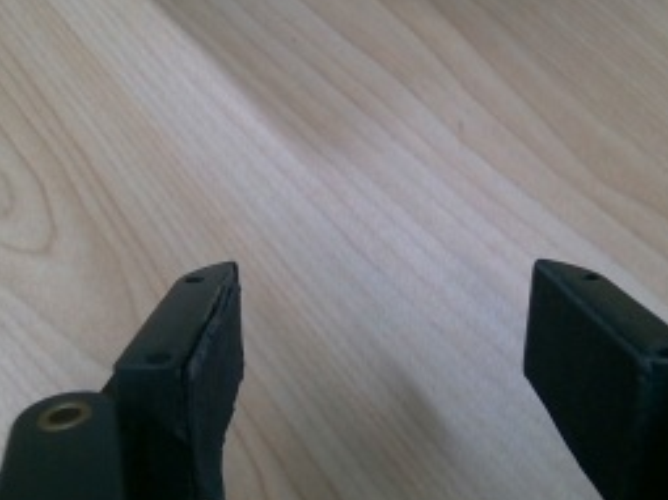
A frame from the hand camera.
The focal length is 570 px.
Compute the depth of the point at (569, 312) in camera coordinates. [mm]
83 mm
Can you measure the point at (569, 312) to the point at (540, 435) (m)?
0.058 m
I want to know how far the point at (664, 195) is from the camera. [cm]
15.8 cm
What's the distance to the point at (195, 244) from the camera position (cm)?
13.6 cm
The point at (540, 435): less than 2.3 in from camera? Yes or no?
no
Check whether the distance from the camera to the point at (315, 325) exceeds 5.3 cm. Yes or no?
yes
